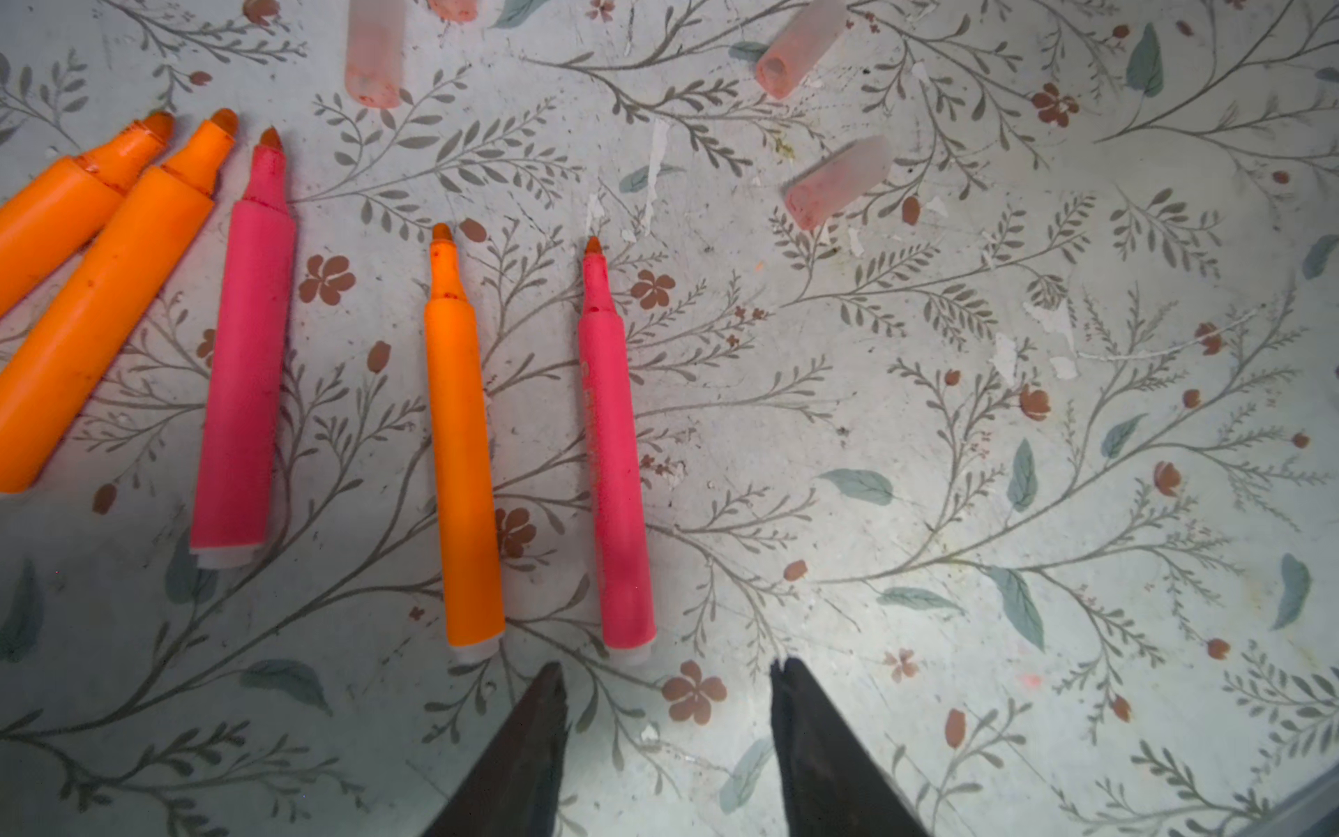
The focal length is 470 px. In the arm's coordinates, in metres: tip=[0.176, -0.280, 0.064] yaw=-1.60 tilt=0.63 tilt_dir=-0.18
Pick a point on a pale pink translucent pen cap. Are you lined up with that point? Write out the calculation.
Pale pink translucent pen cap: at (848, 176)
Spot straight below the gripper: (650, 633)
Offset right in the picture: about 0.071 m
Offset up in the picture: about 0.143 m
Picture right, in the arm's axes = (cos(yaw), sin(yaw)) = (cos(-1.60), sin(-1.60)) = (-0.029, -1.000)
Picture up, in the arm's axes = (-sin(yaw), cos(yaw)) = (1.000, -0.029)
Move = offset right * picture right + offset up * picture up = 0.071 * (-0.029, -1.000) + 0.143 * (1.000, -0.029) = (0.141, -0.075) m
New position = tip + move = (0.176, -0.280) + (0.141, -0.075) = (0.317, -0.355) m
Distance to move = sqrt(0.141^2 + (-0.075)^2) = 0.160 m
Lined up (within 0.02 m)? 0.160 >= 0.02, so no
